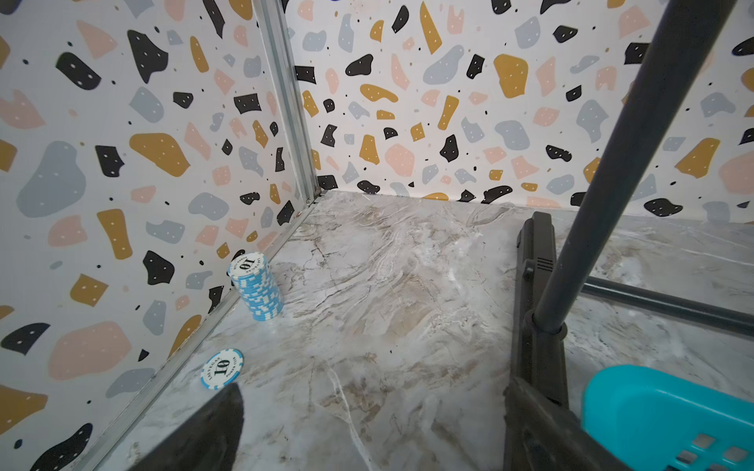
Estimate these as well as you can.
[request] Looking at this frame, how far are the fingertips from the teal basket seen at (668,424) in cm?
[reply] 14.5 centimeters
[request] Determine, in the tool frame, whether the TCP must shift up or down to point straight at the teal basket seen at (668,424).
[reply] down
